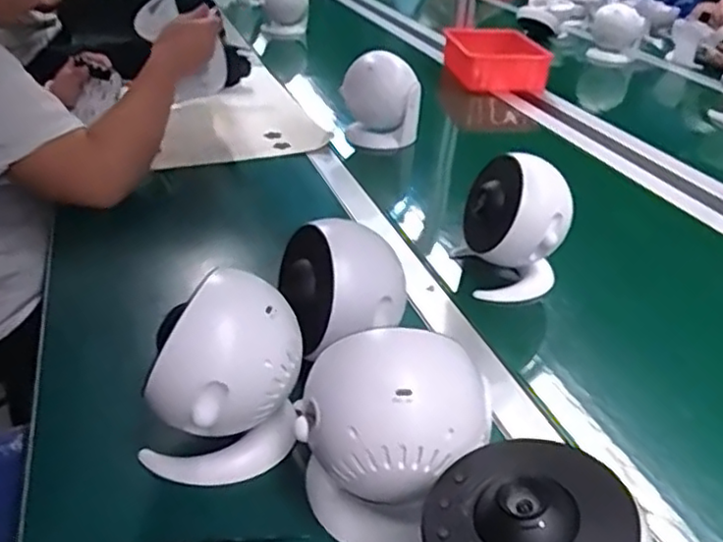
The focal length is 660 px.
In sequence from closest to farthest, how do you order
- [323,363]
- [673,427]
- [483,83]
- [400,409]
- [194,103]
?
1. [400,409]
2. [323,363]
3. [194,103]
4. [483,83]
5. [673,427]

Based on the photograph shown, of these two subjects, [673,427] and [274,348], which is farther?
[673,427]

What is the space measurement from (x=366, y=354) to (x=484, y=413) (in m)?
0.083

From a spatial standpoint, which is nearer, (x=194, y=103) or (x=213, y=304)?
(x=213, y=304)

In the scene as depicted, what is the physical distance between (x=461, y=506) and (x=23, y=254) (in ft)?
2.441

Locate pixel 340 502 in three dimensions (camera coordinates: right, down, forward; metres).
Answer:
(-0.014, 0.155, 0.446)

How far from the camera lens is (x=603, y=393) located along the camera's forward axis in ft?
5.252

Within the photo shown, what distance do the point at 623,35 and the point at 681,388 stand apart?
0.863 meters

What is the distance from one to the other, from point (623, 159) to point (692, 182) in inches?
5.56

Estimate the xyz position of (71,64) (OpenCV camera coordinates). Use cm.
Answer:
(-43.4, -30.9, 99.2)

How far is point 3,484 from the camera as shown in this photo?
740 millimetres

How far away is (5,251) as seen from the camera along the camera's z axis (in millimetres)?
877

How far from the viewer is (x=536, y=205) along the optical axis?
65.3 cm

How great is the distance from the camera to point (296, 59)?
5.824 ft

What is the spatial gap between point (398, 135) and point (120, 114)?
42.4 centimetres

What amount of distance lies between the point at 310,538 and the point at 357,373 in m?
0.120

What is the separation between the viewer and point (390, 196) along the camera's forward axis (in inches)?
43.86

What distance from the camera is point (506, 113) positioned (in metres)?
1.327

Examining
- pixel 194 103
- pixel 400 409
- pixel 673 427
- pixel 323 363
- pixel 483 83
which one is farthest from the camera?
pixel 673 427

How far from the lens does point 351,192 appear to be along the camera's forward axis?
1.093m

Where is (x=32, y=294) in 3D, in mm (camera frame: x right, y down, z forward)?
(-446, 31, 901)

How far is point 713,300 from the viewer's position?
4.844 ft

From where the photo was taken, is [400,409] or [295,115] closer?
[400,409]
